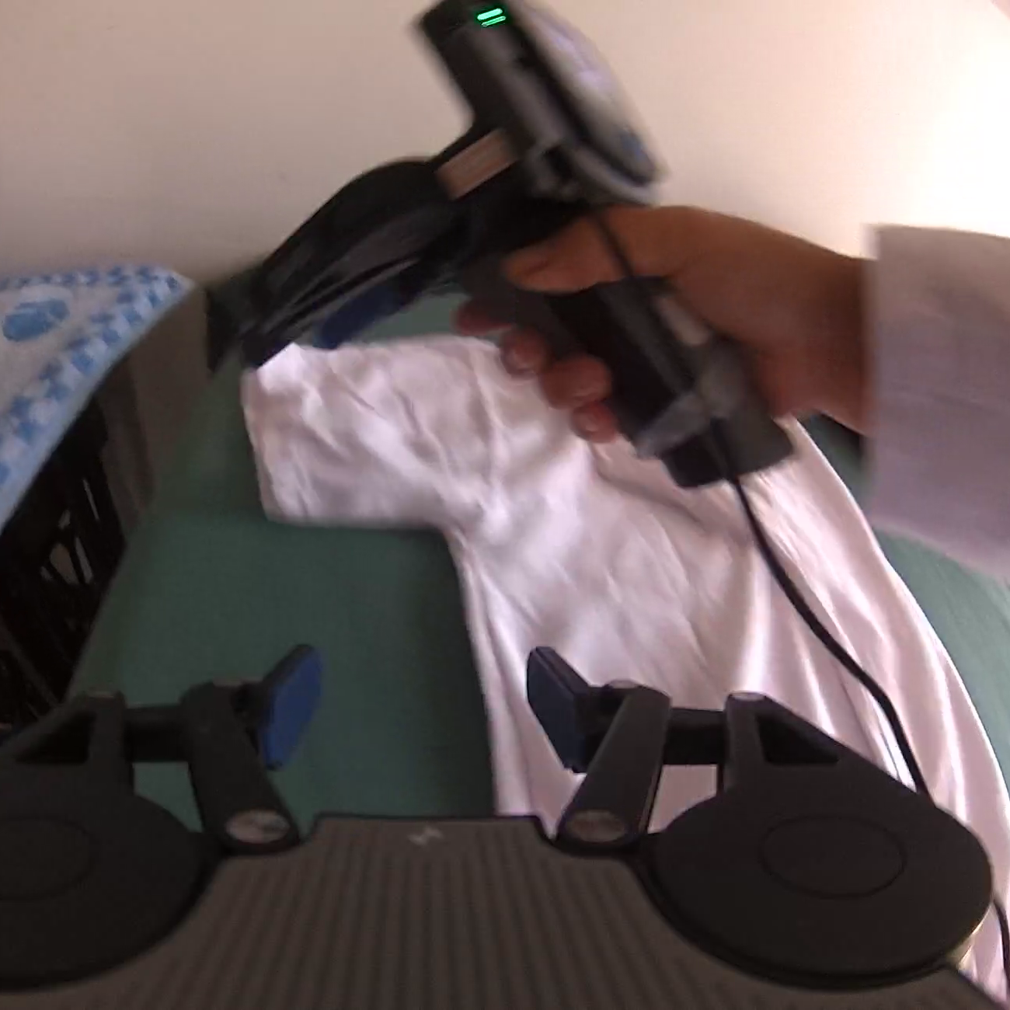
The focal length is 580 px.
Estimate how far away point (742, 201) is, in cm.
55.4
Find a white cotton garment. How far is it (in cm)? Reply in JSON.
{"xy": [582, 552], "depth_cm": 30.5}
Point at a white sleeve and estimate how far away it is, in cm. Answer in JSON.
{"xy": [405, 440], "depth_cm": 34.9}
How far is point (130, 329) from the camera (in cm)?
43.7
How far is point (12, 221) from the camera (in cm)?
52.8
